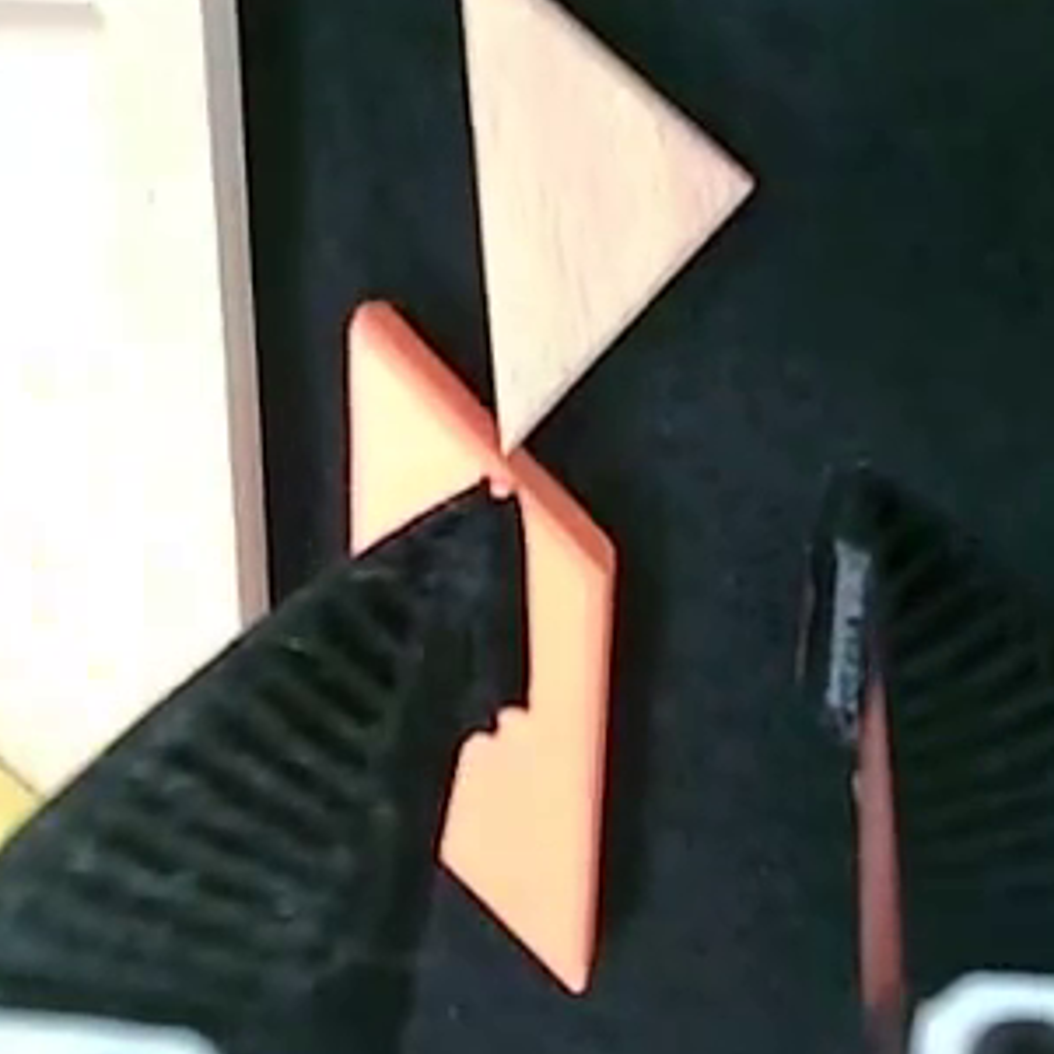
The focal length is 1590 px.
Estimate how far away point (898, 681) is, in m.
0.104
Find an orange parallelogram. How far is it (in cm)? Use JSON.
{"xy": [527, 740], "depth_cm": 16.1}
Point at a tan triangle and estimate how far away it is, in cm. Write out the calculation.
Pixel: (562, 173)
Edges: (476, 188), (738, 164)
Apparent size = √((738 − 476)² + (188 − 164)²) = 263 px
Actual size ≈ 2.4 cm
Depth = focal length × actual size / apparent size = 1590 × 2.4 / 263 = 14.5 cm
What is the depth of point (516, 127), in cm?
14.1
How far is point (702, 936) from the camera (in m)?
0.170
